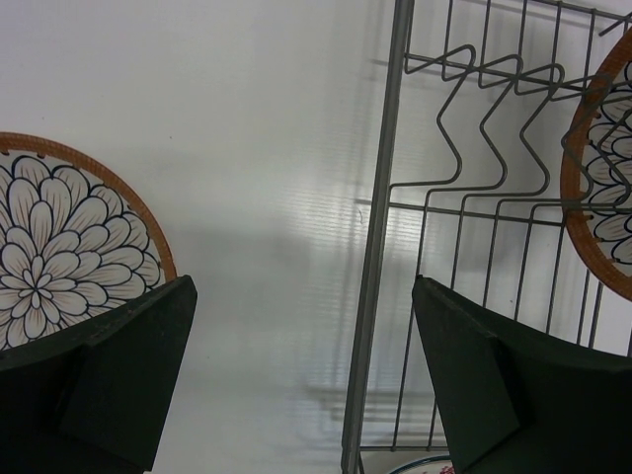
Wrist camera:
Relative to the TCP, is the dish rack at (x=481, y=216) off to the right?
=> Yep.
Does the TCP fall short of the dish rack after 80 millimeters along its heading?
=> Yep.
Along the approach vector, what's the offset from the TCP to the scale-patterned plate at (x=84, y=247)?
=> 87 millimeters.
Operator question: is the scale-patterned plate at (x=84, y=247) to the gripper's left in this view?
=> Yep.
